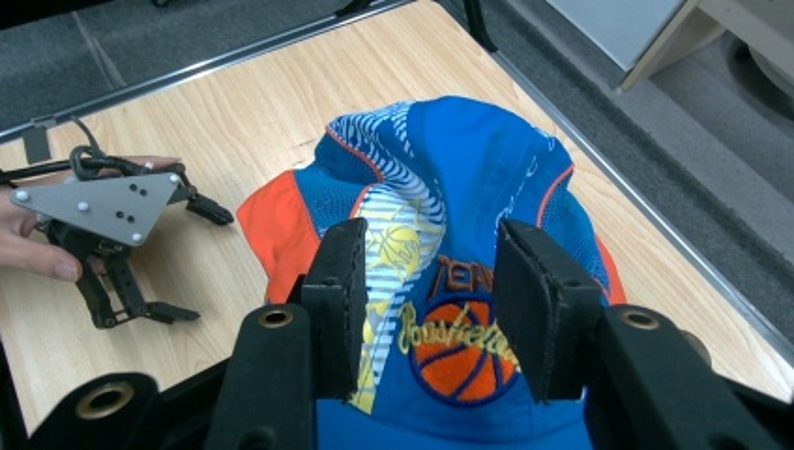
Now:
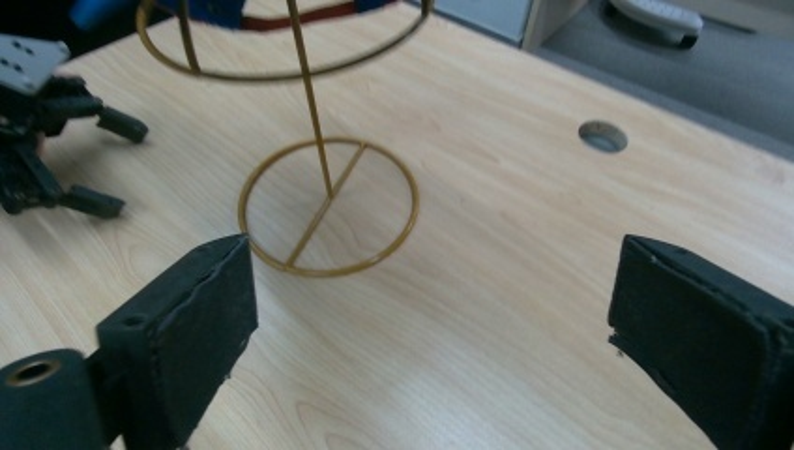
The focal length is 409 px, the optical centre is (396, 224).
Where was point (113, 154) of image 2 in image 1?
[195, 232]
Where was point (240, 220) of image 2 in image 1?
hidden
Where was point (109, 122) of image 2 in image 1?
[199, 210]
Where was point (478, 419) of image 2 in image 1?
out of view
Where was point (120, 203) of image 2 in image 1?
[196, 315]
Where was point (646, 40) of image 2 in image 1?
[770, 102]
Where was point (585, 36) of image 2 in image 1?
[701, 79]
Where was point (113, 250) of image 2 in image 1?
[180, 361]
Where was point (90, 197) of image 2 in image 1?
[170, 314]
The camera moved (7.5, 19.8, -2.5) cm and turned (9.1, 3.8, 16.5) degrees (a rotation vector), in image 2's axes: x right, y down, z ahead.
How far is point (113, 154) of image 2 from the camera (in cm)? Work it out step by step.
In image 1: (195, 232)
Lens distortion: small
With the camera's turn undone = (195, 232) rotated by (-9.1, -3.8, -16.5) degrees = (175, 363)
Disparity in y = 363 - 154 = 209 px
Pixels from centre = 363 - 224 = 139 px
Depth = (focal length · move down - pixels from centre · move ahead) / disparity = (409 · 19.8 - 139 · (-2.5)) / 209 = (8098.2 - (-347.5)) / 209 = 8445.7 / 209 = 40.4 cm
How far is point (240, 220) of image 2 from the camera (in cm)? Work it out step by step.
In image 1: hidden, so can't triangulate
Estimated depth ≈ 35.0 cm
